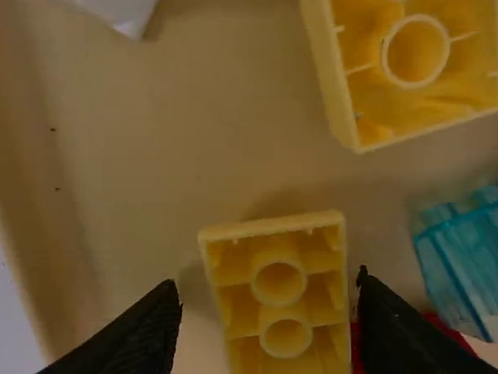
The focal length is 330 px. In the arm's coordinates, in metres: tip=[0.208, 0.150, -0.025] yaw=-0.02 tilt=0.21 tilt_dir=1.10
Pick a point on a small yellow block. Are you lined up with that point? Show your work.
Small yellow block: pixel (282, 328)
Where the gripper would land: (269, 295)
Offset right in the image ≈ 0.002 m
Offset up in the image ≈ 0.001 m
Image right, in the arm's axes = (cos(yaw), sin(yaw)) = (cos(-0.02), sin(-0.02)) = (1.000, -0.020)
Image up, in the arm's axes = (-sin(yaw), cos(yaw)) = (0.020, 1.000)
Move = offset right × image right + offset up × image up = 0.002 × (1.000, -0.020) + 0.001 × (0.020, 1.000) = (0.002, 0.001) m
Goal = tip + move = (0.208, 0.150) + (0.002, 0.001) = (0.210, 0.151) m
Length of the move = √(0.002² + 0.001²) = 0.002 m
Lined up (within 0.02 m)? 0.002 < 0.02, so yes
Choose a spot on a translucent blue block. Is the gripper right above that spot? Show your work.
Translucent blue block: pixel (476, 259)
Where the gripper would land: (269, 295)
Offset right in the image ≈ 0.057 m
Offset up in the image ≈ 0.014 m
Image right, in the arm's axes = (cos(yaw), sin(yaw)) = (cos(-0.02), sin(-0.02)) = (1.000, -0.020)
Image up, in the arm's axes = (-sin(yaw), cos(yaw)) = (0.020, 1.000)
Move = offset right × image right + offset up × image up = 0.057 × (1.000, -0.020) + 0.014 × (0.020, 1.000) = (0.057, 0.013) m
Goal = tip + move = (0.208, 0.150) + (0.057, 0.013) = (0.265, 0.163) m
Length of the move = √(0.057² + 0.013²) = 0.058 m
Lined up (within 0.02 m)? 0.058 ≥ 0.02, so no
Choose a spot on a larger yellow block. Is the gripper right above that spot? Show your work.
Larger yellow block: pixel (418, 59)
Where the gripper would land: (269, 295)
Offset right in the image ≈ 0.029 m
Offset up in the image ≈ 0.065 m
Image right, in the arm's axes = (cos(yaw), sin(yaw)) = (cos(-0.02), sin(-0.02)) = (1.000, -0.020)
Image up, in the arm's axes = (-sin(yaw), cos(yaw)) = (0.020, 1.000)
Move = offset right × image right + offset up × image up = 0.029 × (1.000, -0.020) + 0.065 × (0.020, 1.000) = (0.030, 0.064) m
Goal = tip + move = (0.208, 0.150) + (0.030, 0.064) = (0.238, 0.214) m
Length of the move = √(0.030² + 0.064²) = 0.071 m
Lined up (within 0.02 m)? 0.071 ≥ 0.02, so no
